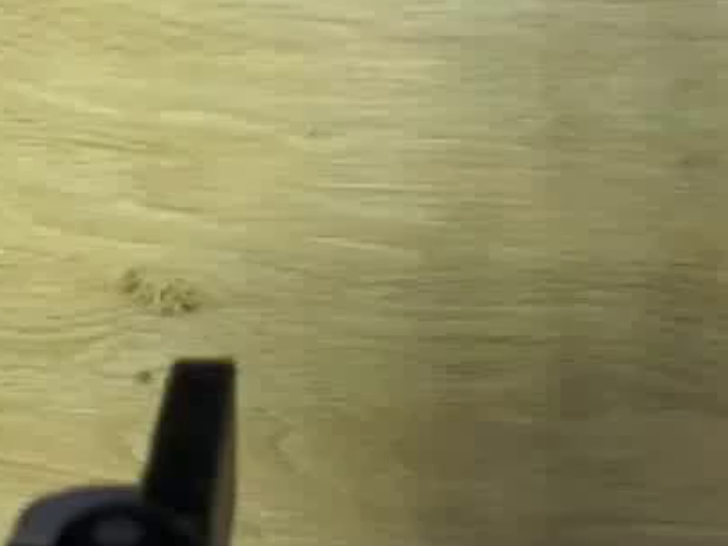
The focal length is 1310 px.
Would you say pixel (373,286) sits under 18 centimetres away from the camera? Nope.
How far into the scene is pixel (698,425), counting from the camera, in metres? Approx. 0.381 metres.
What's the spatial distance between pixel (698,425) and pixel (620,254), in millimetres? Approx. 57 millimetres.
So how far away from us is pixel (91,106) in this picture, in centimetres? Approx. 37.9 centimetres.
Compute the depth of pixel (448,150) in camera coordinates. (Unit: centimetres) Approx. 36.8 centimetres.
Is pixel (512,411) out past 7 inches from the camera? Yep.
